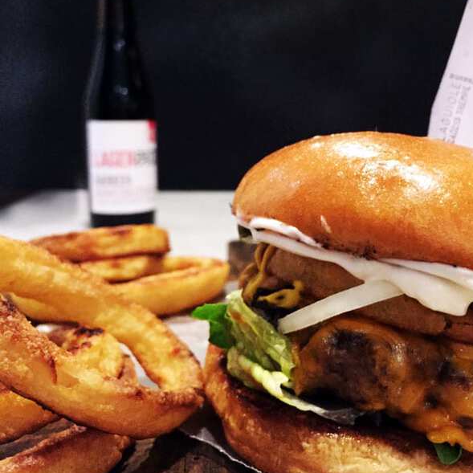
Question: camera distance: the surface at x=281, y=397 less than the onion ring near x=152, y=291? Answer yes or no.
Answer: yes

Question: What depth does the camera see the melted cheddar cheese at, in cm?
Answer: approximately 29.6 centimeters

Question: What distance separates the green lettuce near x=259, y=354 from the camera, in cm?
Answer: approximately 31.8 centimeters

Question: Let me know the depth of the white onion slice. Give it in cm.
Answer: approximately 30.0 centimeters

